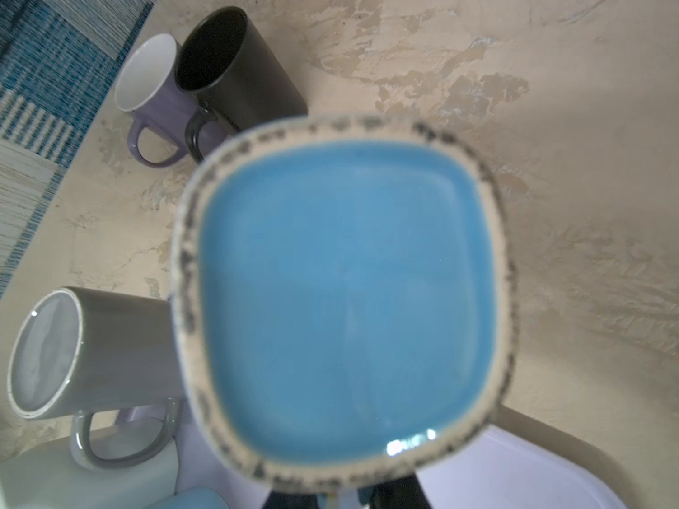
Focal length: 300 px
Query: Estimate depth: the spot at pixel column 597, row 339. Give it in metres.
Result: ~0.180 metres
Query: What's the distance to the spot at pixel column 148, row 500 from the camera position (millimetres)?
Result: ~243 millimetres
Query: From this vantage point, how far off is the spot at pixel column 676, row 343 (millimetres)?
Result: ~166 millimetres
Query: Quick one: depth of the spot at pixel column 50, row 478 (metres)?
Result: ~0.204 metres
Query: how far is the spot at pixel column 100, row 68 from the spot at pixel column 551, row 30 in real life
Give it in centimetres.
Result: ~70.9 centimetres
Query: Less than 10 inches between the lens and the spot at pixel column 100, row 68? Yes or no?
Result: no
